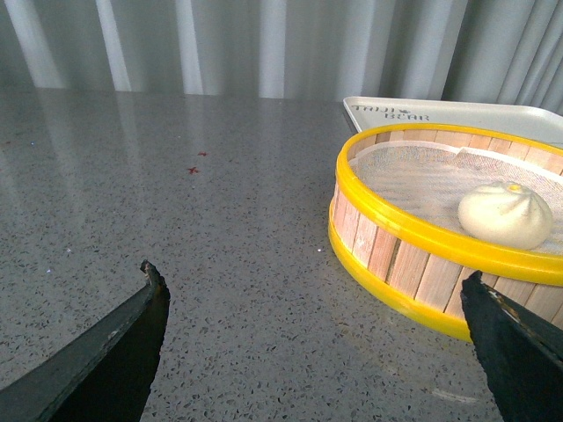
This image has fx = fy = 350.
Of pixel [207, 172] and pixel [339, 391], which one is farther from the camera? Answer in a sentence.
Between pixel [339, 391] and pixel [207, 172], the object deeper in the scene is pixel [207, 172].
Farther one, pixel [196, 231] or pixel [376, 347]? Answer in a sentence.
Of pixel [196, 231] and pixel [376, 347], the camera is farther from pixel [196, 231].
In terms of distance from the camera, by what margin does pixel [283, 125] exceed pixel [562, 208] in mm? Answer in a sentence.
Measured from the camera, pixel [283, 125] sits behind pixel [562, 208] by 248 millimeters.
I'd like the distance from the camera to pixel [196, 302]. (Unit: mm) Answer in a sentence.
The range from the camera to pixel [196, 302] is 229 millimeters.
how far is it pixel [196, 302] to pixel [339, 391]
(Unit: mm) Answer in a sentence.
Going straight from pixel [196, 302] to pixel [339, 391] covers 103 millimeters.
